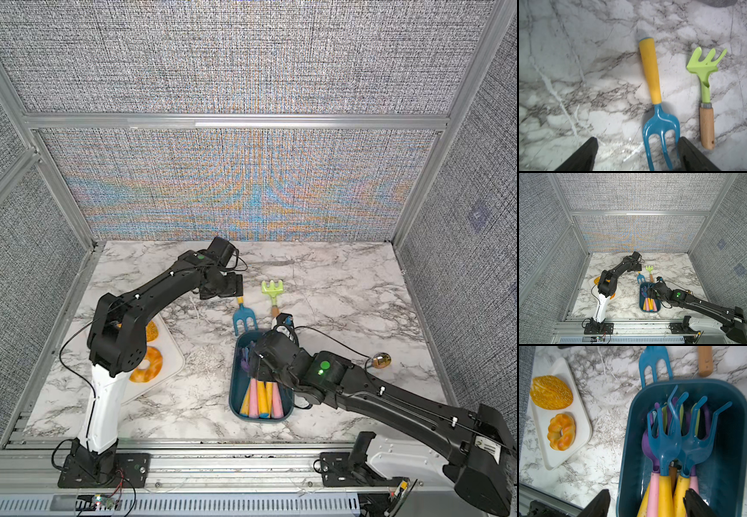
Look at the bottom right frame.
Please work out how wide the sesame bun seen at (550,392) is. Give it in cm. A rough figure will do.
13

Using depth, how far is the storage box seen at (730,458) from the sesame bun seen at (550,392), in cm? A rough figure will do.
46

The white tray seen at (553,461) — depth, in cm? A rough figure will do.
36

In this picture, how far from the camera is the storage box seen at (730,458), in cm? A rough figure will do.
15

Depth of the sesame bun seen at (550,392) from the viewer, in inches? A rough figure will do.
12

